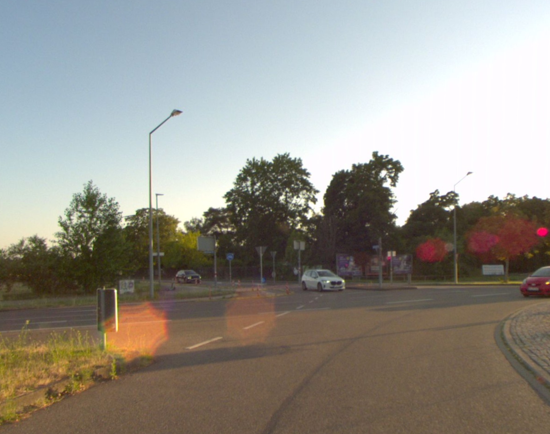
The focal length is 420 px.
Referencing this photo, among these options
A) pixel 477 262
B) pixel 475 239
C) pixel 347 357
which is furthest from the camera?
pixel 475 239

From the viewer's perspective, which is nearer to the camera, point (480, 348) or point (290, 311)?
point (480, 348)

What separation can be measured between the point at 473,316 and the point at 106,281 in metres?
25.8

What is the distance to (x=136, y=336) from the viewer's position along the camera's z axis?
1112 centimetres

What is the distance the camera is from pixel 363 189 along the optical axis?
50.5 meters

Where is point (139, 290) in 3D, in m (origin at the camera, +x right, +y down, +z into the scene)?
(-10.17, 5.68, 32.60)

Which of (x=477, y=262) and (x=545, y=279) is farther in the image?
(x=477, y=262)

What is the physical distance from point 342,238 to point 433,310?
38934mm

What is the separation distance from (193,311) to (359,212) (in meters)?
34.9

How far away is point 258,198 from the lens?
64.4 metres

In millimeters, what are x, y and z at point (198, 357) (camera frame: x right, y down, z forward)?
(-1466, 2735, 8046)

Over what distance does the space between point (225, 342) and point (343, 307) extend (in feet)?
27.6

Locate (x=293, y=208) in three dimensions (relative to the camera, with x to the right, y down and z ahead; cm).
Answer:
(340, -128, 7313)

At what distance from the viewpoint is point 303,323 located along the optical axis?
12.4 m

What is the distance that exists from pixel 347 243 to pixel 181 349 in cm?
4412

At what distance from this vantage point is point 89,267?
29411 millimetres

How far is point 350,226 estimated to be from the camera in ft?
179

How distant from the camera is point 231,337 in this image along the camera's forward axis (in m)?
10.3

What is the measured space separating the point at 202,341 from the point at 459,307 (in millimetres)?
10318

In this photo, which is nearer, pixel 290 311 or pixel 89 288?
pixel 290 311

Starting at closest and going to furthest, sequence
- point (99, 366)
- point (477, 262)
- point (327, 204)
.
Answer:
point (99, 366)
point (327, 204)
point (477, 262)

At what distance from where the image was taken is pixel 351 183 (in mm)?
52082

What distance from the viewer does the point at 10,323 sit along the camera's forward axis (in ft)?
50.4
